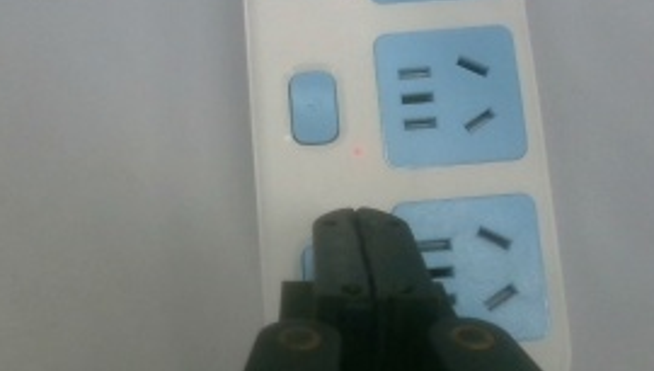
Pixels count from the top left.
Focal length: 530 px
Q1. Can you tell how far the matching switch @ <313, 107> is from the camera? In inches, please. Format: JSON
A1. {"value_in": 5.2}

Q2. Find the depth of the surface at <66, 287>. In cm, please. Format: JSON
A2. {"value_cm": 15.0}

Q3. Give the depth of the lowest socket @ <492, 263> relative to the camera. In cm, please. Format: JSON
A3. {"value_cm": 12.4}

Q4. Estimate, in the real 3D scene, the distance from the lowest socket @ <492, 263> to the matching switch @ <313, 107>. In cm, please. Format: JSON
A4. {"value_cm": 5.7}

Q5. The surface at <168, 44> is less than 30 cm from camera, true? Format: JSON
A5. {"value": true}

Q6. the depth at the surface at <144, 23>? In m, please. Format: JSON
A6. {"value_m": 0.165}

